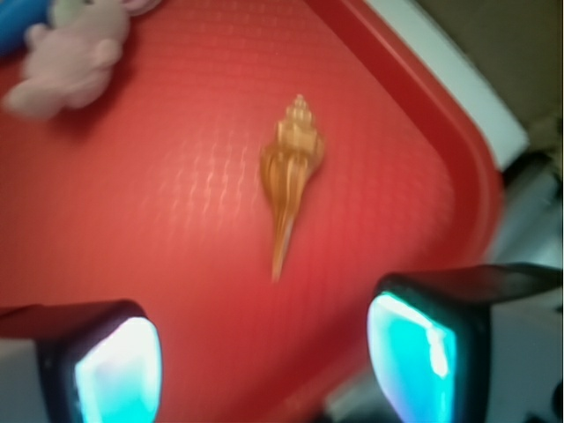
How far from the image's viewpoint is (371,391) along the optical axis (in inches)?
5.60

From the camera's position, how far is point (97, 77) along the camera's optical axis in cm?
14.0

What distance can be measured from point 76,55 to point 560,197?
268 mm

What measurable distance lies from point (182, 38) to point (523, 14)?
17.8 cm

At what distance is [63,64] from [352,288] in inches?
7.16

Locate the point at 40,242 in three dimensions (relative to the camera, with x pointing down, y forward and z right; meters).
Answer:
(0.015, 0.152, -0.125)

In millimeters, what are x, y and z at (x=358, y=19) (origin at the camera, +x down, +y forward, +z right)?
(-104, 148, 48)

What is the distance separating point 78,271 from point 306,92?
0.513 feet

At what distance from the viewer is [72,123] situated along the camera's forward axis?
0.16 m

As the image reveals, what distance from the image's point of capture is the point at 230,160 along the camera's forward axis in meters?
0.15

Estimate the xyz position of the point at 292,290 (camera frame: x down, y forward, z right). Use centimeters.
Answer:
(3.9, 15.0, 1.3)

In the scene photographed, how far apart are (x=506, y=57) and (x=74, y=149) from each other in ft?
0.80

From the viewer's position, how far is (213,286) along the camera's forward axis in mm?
150

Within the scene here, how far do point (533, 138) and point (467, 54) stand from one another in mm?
63

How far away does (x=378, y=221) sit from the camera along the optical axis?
15.2 centimetres

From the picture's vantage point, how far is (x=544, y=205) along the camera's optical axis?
14.7cm

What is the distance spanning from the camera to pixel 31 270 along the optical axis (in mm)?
151

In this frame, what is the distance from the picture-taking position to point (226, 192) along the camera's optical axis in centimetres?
15.4
